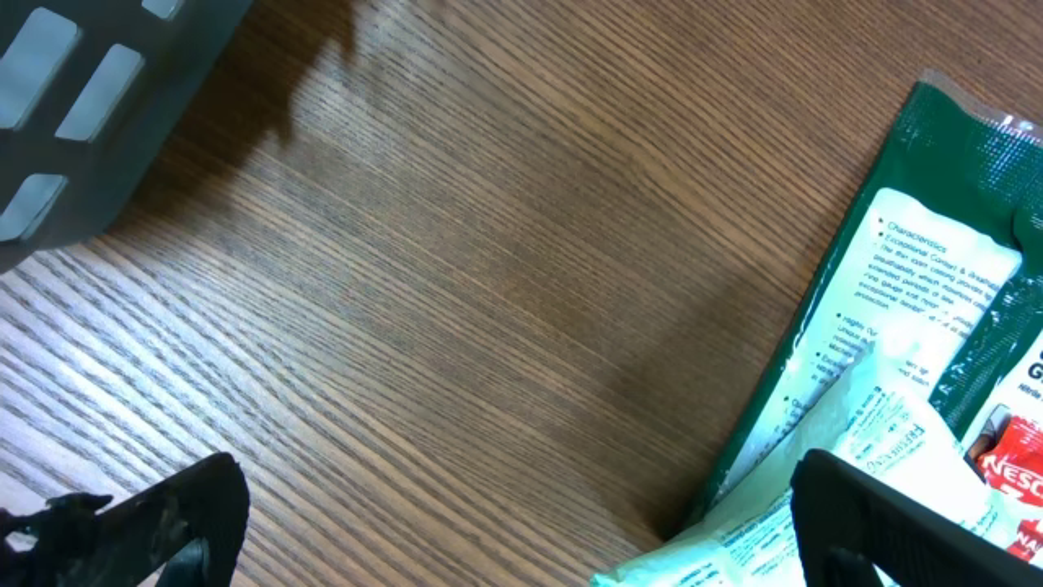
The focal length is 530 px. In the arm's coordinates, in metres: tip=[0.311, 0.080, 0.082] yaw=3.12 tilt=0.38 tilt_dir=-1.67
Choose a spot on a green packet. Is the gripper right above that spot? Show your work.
Green packet: pixel (939, 227)
Where the gripper would land: (513, 369)
Offset right in the picture ≈ 0.143 m
Offset up in the picture ≈ 0.050 m
Picture right, in the arm's axes = (cos(yaw), sin(yaw)) = (cos(3.12), sin(3.12)) = (-1.000, 0.022)
Picture up, in the arm's axes = (-sin(yaw), cos(yaw)) = (-0.022, -1.000)
Move = offset right × picture right + offset up × picture up = 0.143 × (-1.000, 0.022) + 0.050 × (-0.022, -1.000) = (-0.144, -0.047) m
Target = tip + move = (0.311, 0.080) + (-0.144, -0.047) = (0.167, 0.033) m
Length of the move = √((-0.144)² + (-0.047)²) = 0.151 m
Lined up (within 0.02 m)? 0.151 ≥ 0.02, so no
